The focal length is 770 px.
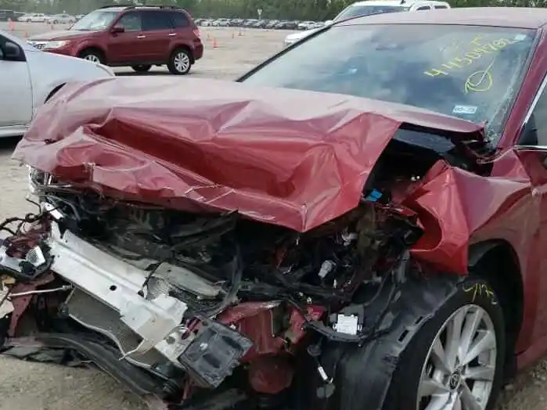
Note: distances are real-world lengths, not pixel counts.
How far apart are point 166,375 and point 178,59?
58.3ft

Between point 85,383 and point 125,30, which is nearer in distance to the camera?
point 85,383

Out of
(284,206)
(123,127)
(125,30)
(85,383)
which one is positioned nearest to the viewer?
(284,206)

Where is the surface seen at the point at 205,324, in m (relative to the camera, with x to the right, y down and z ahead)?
(-0.22, 0.39, 2.50)

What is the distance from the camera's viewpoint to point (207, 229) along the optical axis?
2.70 meters

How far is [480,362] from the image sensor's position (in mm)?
2960

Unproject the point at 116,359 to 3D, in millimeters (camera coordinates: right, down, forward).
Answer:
(-602, 598, 3000)

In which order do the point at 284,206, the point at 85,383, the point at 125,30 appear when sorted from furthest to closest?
1. the point at 125,30
2. the point at 85,383
3. the point at 284,206

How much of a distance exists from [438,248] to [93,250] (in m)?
1.43

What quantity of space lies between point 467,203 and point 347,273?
48 centimetres

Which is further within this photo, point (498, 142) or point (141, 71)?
point (141, 71)

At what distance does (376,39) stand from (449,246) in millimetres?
1745

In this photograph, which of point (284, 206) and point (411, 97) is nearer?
point (284, 206)

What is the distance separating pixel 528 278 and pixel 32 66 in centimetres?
732

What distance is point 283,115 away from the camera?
271 centimetres

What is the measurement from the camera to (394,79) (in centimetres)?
353

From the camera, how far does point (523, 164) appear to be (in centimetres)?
301

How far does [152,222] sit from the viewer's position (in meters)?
2.98

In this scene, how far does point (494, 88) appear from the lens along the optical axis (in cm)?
327

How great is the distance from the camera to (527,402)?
11.3 ft

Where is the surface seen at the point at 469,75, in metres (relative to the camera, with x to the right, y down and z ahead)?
(0.87, -0.58, 3.37)

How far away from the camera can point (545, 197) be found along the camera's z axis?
307cm

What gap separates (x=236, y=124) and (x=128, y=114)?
0.49m
